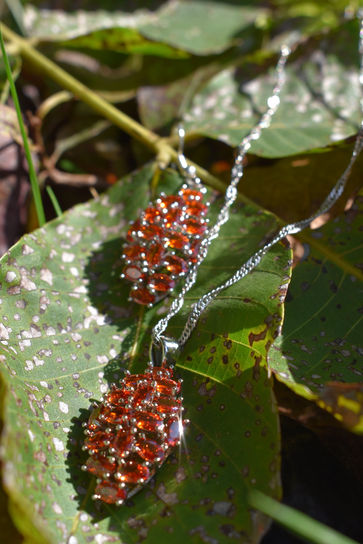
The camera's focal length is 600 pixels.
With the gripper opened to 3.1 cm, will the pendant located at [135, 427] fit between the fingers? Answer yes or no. yes
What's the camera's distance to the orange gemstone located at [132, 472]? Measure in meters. 0.093 m
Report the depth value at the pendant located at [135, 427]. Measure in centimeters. 9.6 cm
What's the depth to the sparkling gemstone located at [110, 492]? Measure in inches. 3.6 in
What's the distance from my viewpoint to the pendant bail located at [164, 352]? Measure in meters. 0.105 m
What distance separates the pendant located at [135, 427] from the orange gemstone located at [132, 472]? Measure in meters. 0.007 m
